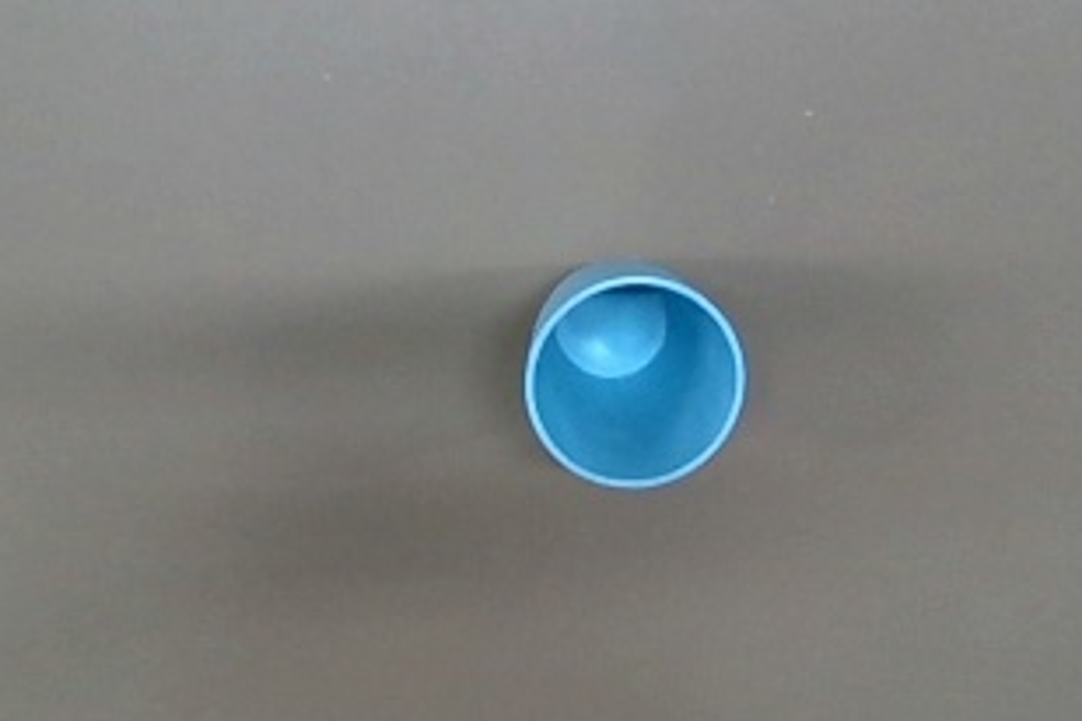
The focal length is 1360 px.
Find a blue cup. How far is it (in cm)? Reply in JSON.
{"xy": [632, 358], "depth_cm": 57.2}
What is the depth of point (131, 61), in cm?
54.5
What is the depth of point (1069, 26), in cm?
55.3
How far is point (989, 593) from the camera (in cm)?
60.1
